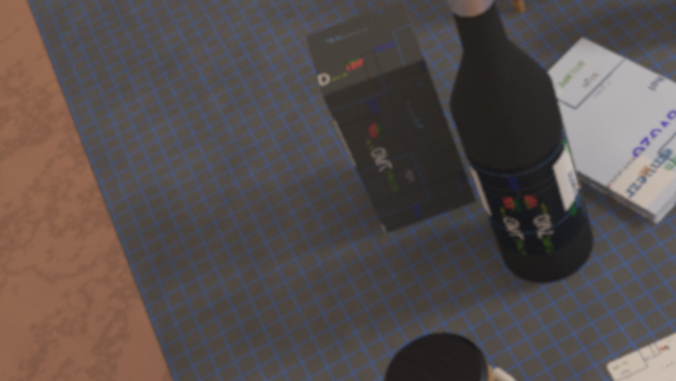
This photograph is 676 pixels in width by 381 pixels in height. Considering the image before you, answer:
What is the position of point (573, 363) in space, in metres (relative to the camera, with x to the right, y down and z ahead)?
(0.179, 0.131, 1.017)

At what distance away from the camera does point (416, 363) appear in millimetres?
927

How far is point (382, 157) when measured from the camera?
1072 millimetres

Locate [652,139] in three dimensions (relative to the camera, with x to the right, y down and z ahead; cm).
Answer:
(26.2, -4.2, 110.5)

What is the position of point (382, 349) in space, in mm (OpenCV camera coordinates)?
(36, 126, 1076)

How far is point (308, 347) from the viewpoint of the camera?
3.602 ft

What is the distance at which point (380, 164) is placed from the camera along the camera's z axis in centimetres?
107.8

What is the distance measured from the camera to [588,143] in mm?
1123

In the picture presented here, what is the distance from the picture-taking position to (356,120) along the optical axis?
103.5 centimetres

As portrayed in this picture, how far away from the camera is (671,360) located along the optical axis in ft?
3.26

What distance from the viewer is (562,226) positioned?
1.02 meters

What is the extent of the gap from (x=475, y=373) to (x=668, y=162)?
0.953ft

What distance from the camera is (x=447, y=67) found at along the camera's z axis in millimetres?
1242
